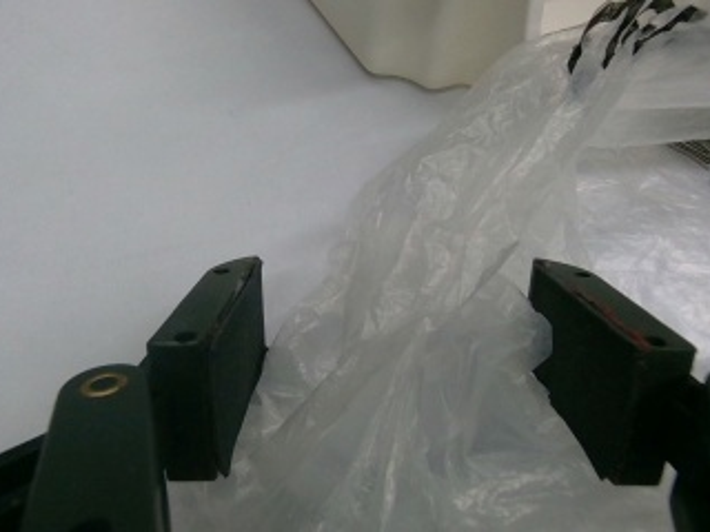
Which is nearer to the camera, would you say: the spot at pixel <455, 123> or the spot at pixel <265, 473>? spot at pixel <265, 473>
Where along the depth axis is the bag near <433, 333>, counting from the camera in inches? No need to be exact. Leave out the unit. 4
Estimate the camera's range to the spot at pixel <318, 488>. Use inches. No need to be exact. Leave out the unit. 3
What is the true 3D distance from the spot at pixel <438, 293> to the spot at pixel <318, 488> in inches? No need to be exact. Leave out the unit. 2
